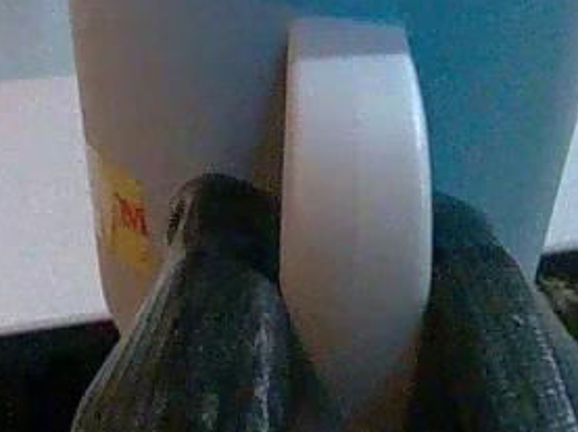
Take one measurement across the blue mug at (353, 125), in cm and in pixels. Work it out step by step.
Actual size: about 7.1 cm
Opposite edges: (74, 35), (554, 191)
Size in the image = sqrt((554 - 74)^2 + (191 - 35)^2) = 505 px
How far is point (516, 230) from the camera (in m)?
0.119
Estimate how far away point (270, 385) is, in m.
0.062
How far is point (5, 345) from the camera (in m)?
0.353
